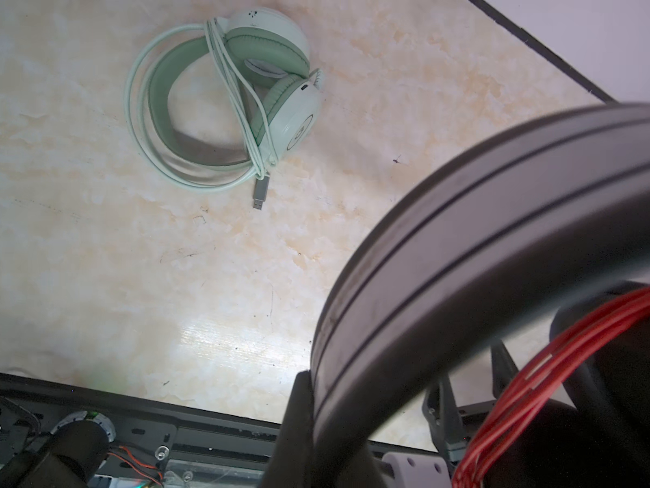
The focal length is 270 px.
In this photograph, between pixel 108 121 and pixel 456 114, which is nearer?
pixel 108 121

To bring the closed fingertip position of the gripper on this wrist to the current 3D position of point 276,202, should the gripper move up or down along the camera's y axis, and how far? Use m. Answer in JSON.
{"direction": "up", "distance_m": 0.103}

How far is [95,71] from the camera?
310mm

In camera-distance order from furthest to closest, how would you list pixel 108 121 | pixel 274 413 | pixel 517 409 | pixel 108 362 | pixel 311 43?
pixel 274 413, pixel 311 43, pixel 108 362, pixel 108 121, pixel 517 409

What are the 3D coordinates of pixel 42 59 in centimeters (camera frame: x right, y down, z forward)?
(-32.5, -19.8, 29.5)

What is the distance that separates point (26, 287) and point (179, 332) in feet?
0.570

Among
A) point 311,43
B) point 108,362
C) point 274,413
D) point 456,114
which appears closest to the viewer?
point 108,362

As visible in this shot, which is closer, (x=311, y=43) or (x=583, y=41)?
(x=311, y=43)

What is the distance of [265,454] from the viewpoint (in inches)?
15.99

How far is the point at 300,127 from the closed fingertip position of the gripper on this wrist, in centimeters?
26.6

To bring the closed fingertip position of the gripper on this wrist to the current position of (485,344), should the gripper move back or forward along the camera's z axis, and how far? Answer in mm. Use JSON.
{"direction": "back", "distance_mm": 48}

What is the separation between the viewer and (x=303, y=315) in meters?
0.409

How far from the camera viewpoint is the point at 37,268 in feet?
1.020

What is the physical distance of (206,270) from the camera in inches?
14.36

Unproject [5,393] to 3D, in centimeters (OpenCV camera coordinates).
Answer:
(-36.9, 16.0, 31.2)

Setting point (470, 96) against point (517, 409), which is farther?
point (470, 96)

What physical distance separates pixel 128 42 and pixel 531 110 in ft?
2.142

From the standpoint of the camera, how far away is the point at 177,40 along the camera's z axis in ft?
1.088

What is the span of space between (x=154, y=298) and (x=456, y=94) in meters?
0.548

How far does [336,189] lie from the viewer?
409mm

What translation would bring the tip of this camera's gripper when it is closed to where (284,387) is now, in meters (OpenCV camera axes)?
(-0.056, 0.149, 0.313)

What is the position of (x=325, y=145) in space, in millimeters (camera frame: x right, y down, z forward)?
(0, -137, 399)

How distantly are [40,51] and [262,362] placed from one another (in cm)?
44.6

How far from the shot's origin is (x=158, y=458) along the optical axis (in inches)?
13.85

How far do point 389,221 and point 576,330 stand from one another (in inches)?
4.74

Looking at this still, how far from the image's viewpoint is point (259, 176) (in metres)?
0.343

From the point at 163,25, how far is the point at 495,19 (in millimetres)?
544
